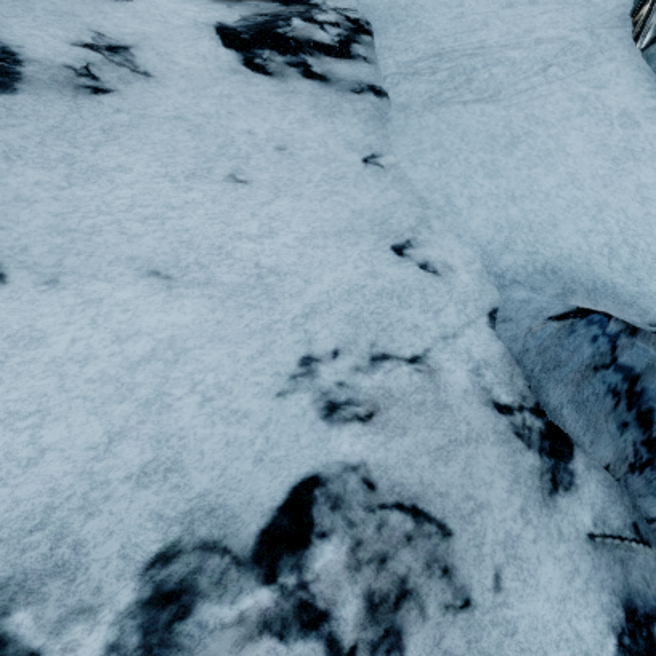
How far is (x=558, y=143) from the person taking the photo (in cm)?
424

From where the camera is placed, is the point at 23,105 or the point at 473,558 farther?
the point at 23,105

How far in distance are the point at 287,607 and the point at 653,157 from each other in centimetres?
431

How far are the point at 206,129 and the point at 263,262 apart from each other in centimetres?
166

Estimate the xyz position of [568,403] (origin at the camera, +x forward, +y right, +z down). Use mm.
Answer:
(2495, 1248, 390)

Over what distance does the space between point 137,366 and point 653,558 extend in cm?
249

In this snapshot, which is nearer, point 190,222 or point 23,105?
point 190,222

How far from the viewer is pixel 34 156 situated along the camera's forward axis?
344 cm

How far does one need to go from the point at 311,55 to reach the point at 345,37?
68 centimetres

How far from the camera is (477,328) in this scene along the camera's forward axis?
289 centimetres

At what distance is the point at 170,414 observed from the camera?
222 cm

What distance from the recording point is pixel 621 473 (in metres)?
2.39

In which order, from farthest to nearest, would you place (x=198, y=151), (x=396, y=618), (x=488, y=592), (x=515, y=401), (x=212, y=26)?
(x=212, y=26) → (x=198, y=151) → (x=515, y=401) → (x=488, y=592) → (x=396, y=618)

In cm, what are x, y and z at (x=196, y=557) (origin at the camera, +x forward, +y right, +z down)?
(178, -42, 77)

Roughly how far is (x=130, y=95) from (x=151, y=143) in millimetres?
661

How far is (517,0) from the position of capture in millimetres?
6342

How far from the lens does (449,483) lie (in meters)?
2.11

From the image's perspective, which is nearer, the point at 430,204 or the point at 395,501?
the point at 395,501

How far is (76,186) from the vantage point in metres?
3.33

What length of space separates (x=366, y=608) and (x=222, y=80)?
4510 millimetres

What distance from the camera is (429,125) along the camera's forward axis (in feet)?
15.4

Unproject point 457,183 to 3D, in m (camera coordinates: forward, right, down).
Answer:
(4.01, 1.06, -1.15)

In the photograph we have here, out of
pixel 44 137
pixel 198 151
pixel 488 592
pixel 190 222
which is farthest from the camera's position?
pixel 198 151
